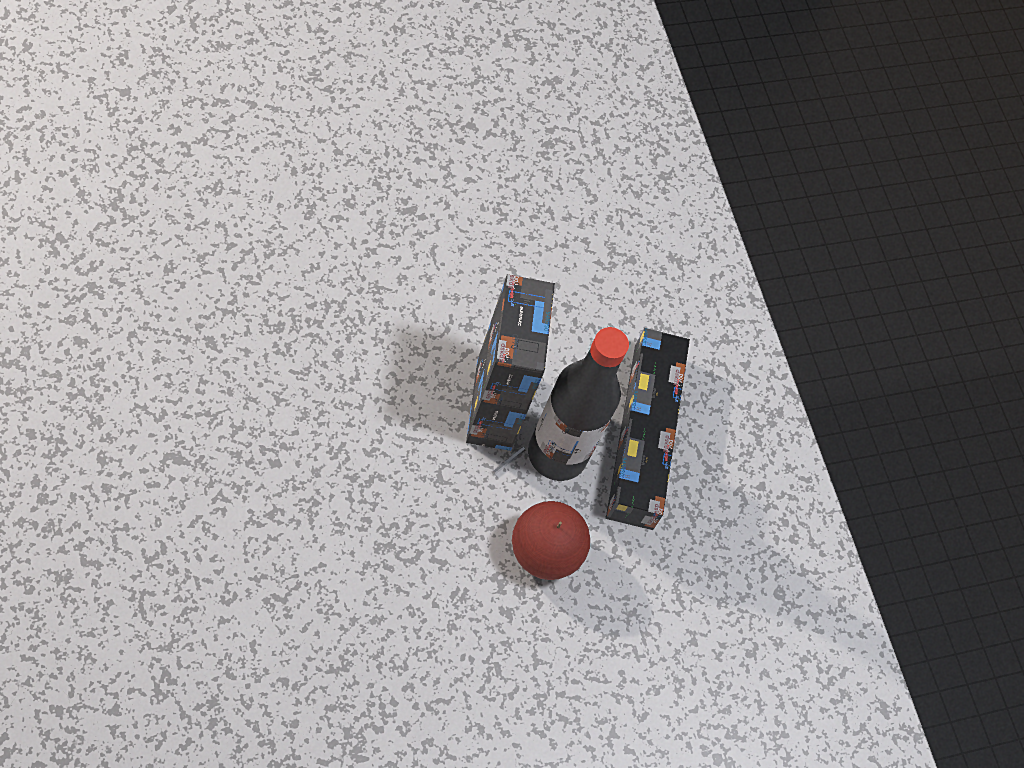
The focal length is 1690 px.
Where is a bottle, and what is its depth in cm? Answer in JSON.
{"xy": [579, 409], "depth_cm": 150.6}
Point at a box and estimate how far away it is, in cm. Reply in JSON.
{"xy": [510, 362], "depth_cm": 148.6}
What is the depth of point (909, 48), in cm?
308.4
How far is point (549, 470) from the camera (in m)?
1.62
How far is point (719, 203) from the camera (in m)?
1.81
